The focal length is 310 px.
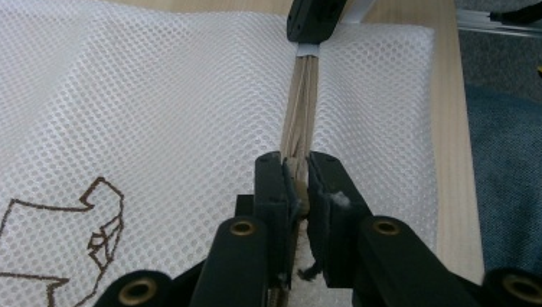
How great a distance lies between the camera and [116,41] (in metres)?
0.194

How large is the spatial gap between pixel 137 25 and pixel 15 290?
159 mm

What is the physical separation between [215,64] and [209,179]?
73 mm

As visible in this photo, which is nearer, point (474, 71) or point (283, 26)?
point (283, 26)

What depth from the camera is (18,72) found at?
0.613 feet

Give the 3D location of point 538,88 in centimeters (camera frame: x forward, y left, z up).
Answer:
(95.0, -81.4, 19.7)

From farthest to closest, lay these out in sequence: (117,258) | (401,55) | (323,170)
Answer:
(401,55) > (117,258) > (323,170)

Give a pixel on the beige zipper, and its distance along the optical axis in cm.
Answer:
(300,113), 16.7 cm

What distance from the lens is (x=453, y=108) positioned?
0.175 m

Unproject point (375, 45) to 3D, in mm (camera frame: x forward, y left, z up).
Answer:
(183, -61, 63)

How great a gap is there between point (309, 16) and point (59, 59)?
15.2cm

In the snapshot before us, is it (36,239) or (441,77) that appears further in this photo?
(441,77)

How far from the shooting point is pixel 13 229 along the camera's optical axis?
145mm

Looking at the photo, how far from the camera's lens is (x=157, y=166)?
0.521ft

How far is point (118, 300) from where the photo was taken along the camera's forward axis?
5.3cm

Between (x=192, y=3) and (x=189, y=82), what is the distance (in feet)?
0.241

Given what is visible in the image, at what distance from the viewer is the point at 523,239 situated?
7.84 inches

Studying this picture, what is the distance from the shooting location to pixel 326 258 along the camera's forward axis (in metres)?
0.076
